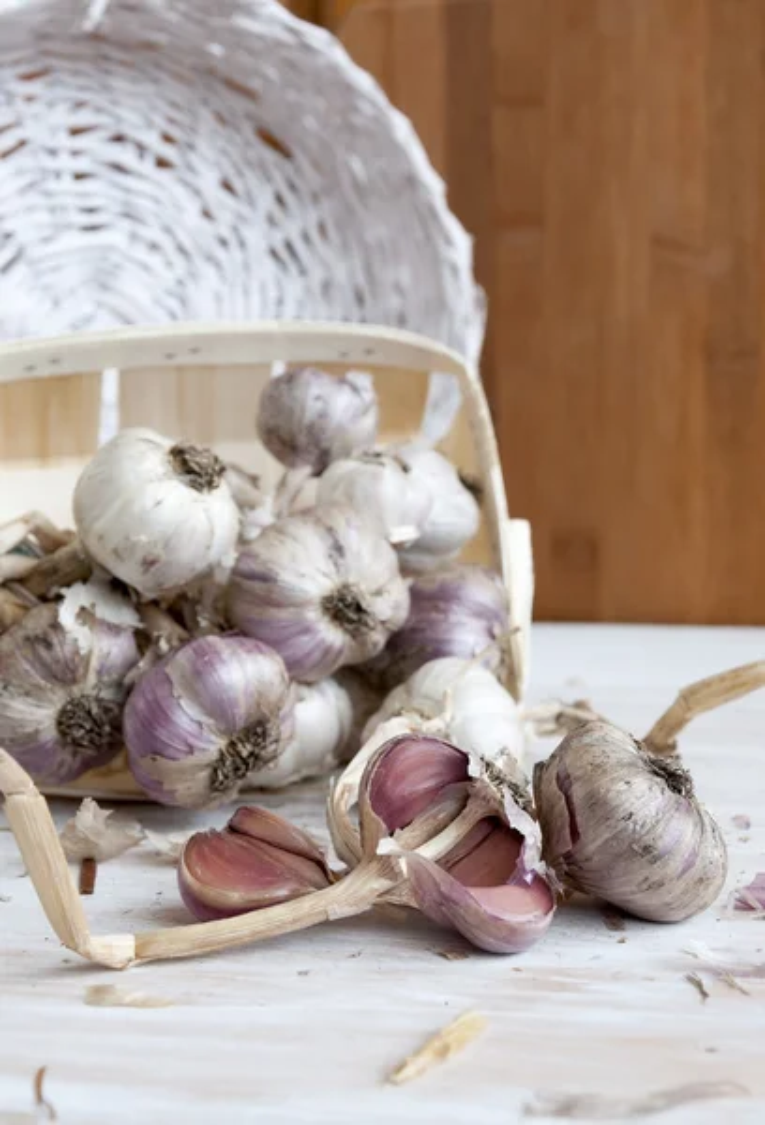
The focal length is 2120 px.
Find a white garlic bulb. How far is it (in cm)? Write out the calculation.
Location: (319, 591)
Opposite edges: (229, 585), (407, 597)
Size in pixels = √((407 − 229)² + (597 − 585)²) = 178 px
Actual size ≈ 5.0 cm
Distance from the camera = focal length × actual size ÷ size in pixels = 2120 × 5.0 ÷ 178 = 59.6 cm
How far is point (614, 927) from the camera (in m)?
0.51
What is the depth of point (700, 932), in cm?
50.4
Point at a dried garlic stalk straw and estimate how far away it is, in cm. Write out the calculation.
Location: (439, 1047)
Opposite edges: (390, 1082), (482, 1017)
Size in pixels = √((482 − 390)² + (1082 − 1017)²) = 113 px
Actual size ≈ 2.3 cm
Distance from the camera = focal length × actual size ÷ size in pixels = 2120 × 2.3 ÷ 113 = 43.2 cm
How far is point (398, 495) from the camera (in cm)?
64.1
